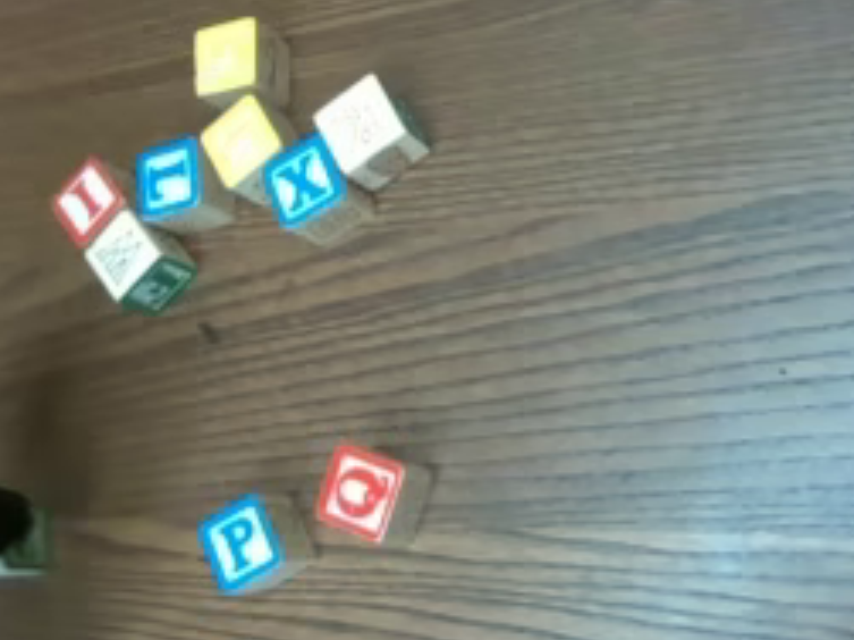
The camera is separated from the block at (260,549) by 425 millimeters.
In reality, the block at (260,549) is 38 millimeters wide.
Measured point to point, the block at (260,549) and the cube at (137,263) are 135 millimeters apart.
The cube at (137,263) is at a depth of 467 millimeters.
